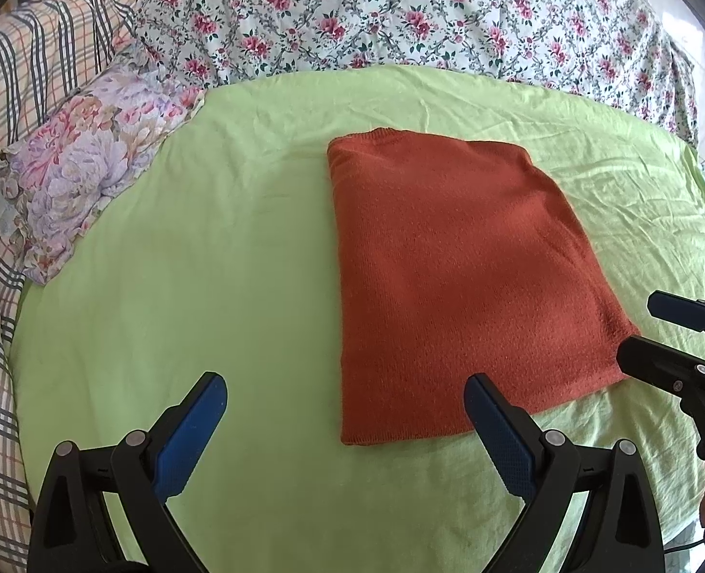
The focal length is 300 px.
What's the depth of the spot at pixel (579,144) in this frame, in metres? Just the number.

0.340

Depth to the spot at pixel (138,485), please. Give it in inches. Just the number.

1.8

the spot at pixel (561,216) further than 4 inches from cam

yes

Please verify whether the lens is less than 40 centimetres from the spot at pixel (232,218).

yes

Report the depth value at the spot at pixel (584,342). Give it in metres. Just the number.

0.171

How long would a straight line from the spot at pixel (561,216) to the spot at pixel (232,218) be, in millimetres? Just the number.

340

